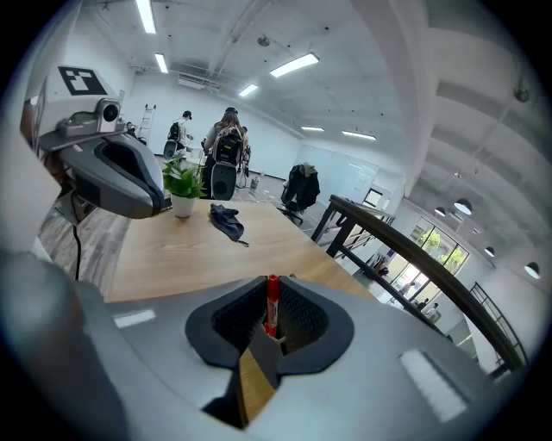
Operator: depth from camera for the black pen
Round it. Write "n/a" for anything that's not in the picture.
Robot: n/a
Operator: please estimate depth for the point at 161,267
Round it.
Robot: about 26 cm
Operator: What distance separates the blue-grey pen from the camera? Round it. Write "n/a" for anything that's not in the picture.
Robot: n/a
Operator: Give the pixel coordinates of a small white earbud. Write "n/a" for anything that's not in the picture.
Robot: n/a
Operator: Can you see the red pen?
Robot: yes
